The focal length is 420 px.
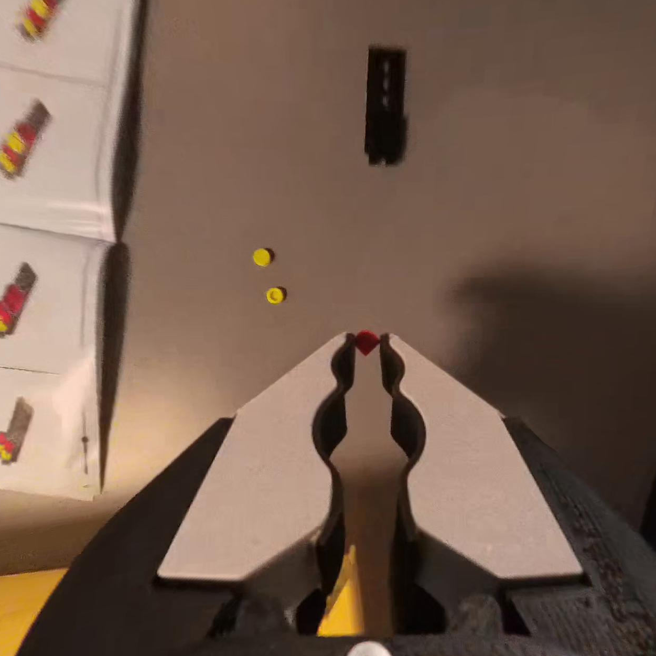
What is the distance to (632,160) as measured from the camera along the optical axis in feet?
0.68

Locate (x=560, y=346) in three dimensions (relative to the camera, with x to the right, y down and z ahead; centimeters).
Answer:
(12.1, 1.1, 20.6)

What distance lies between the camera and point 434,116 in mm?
218

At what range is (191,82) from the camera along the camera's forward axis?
229mm

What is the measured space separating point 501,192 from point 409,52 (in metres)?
0.08

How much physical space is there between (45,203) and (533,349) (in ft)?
0.81

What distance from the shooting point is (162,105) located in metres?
0.23

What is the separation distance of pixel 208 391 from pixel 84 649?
17.1 centimetres

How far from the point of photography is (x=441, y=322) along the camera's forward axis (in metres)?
0.21

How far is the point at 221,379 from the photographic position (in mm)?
222

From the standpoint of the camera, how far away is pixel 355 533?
21.2cm

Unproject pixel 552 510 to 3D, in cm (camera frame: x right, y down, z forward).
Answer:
(4.0, 3.2, 6.7)

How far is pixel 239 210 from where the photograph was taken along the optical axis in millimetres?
224

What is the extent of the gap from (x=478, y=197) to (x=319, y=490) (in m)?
0.18

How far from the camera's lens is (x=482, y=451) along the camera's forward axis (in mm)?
81

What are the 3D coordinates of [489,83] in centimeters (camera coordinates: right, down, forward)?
(8.1, -11.7, 21.6)
